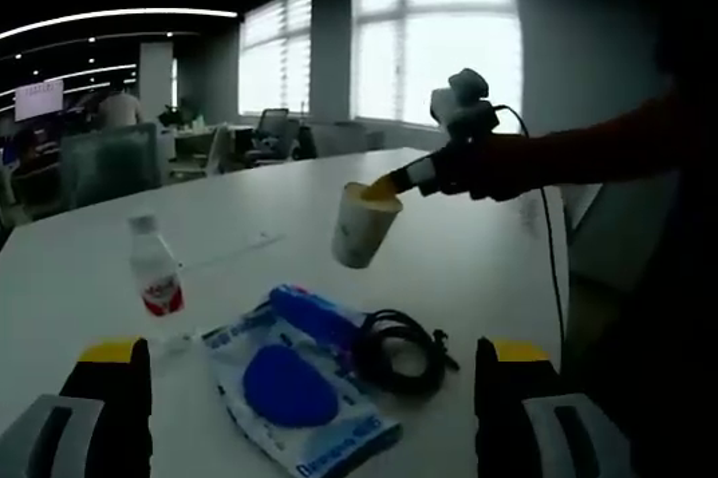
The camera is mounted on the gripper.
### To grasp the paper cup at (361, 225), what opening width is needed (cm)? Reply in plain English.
To fit around the paper cup at (361, 225), the fingers should spread 5.6 cm.

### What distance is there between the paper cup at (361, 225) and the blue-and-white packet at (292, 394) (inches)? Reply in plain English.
The segment joining the paper cup at (361, 225) and the blue-and-white packet at (292, 394) has a length of 7.6 in.

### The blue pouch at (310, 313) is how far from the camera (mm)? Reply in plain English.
The blue pouch at (310, 313) sits 338 mm from the camera.

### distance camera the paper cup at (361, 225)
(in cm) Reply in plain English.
Relative to the camera, the paper cup at (361, 225) sits at a depth of 29.8 cm.

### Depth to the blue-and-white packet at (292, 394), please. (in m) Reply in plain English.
The estimated depth of the blue-and-white packet at (292, 394) from the camera is 0.240 m.

